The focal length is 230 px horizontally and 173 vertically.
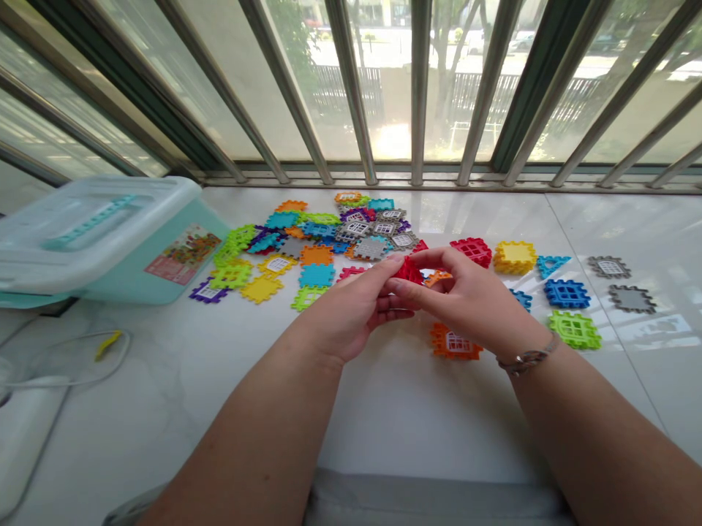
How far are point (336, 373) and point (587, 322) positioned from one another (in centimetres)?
31.5

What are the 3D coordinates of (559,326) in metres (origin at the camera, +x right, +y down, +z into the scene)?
(0.262, 0.108, 0.232)

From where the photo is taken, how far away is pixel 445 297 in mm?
184

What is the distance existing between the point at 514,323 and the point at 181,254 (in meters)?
0.453

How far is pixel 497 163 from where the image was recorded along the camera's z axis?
44.6 cm

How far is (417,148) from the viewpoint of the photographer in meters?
0.404

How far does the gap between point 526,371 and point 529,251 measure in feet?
0.792

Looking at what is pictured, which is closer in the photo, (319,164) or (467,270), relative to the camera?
(467,270)

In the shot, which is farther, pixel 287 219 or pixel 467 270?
pixel 287 219

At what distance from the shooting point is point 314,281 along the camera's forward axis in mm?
370

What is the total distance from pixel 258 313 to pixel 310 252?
14.1 cm

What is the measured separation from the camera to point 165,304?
0.406 meters

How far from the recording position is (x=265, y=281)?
39.8 centimetres

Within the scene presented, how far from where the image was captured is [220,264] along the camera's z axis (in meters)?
0.429

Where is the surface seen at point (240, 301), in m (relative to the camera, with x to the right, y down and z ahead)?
(-0.157, 0.077, 0.386)

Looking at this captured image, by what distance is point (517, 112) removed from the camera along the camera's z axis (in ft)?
1.159

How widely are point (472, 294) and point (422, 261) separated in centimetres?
8.0

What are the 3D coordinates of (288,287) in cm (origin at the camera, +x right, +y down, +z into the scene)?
(-9.0, 5.0, 38.1)

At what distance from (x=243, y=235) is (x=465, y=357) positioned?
1.420 ft

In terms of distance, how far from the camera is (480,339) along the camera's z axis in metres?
0.163
